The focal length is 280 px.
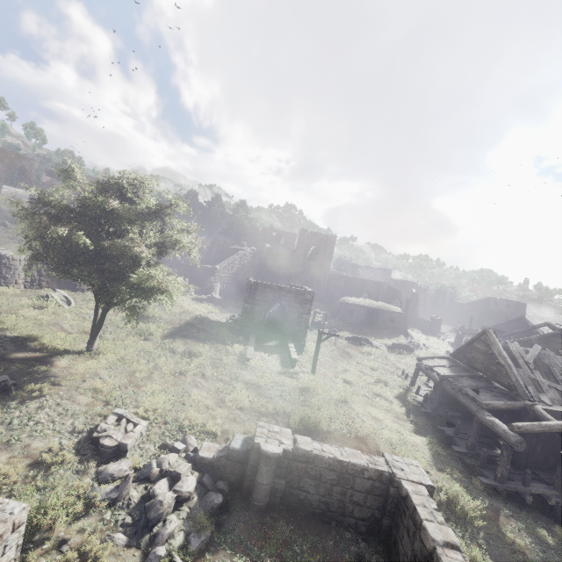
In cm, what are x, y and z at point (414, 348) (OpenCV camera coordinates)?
(1583, 799, 3344)

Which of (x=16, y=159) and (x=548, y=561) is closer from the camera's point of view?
(x=548, y=561)

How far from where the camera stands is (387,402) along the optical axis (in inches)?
790

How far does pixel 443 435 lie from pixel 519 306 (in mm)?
70982

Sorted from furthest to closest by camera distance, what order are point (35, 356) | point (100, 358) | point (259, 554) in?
point (100, 358) > point (35, 356) > point (259, 554)

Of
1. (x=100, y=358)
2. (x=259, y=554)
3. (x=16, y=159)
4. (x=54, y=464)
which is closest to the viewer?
(x=259, y=554)

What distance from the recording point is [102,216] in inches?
523

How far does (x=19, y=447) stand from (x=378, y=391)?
2024 cm

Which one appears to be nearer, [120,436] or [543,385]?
[120,436]

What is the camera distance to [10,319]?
15.4 m

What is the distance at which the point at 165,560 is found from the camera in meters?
6.89

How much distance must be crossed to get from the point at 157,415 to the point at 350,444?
8.87 meters

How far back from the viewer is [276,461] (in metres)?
9.12

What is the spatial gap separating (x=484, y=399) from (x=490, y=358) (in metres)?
3.96

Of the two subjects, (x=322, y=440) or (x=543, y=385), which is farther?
(x=543, y=385)

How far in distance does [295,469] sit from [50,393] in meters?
10.0

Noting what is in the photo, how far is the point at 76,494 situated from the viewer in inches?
310

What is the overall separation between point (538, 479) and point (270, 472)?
14.3 meters

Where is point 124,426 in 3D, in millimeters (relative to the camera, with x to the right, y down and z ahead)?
(-5726, 5309, 10266)

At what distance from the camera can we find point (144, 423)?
10.6 metres

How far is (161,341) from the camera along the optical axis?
18.8 m

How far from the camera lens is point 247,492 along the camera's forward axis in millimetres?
9375

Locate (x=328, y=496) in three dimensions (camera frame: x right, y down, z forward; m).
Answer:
(1.61, 7.25, 9.45)
